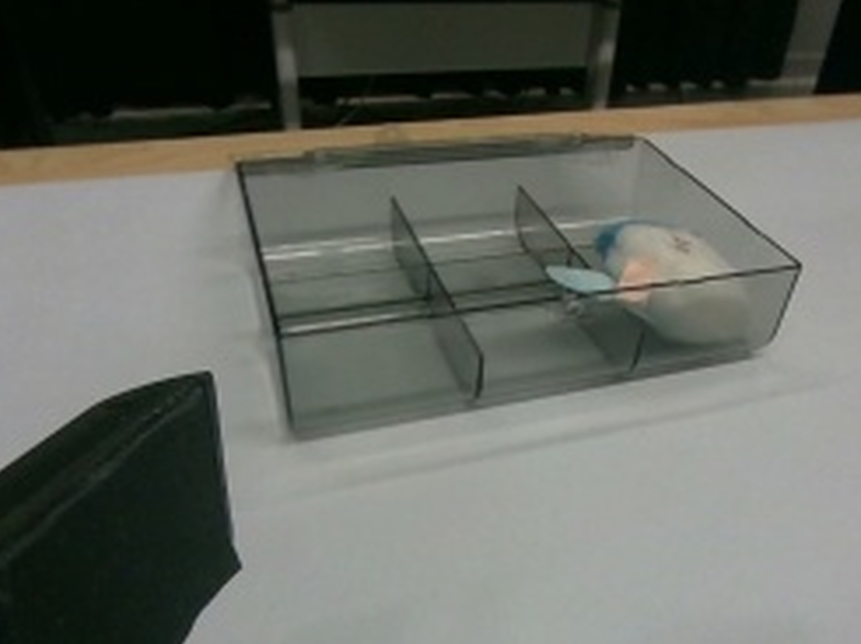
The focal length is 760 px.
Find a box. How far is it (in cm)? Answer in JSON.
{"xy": [404, 330], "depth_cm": 22.7}
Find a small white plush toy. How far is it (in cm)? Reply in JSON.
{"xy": [670, 278], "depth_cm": 26.8}
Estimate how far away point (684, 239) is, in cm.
28.4
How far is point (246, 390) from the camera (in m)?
0.26
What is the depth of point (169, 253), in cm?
32.7
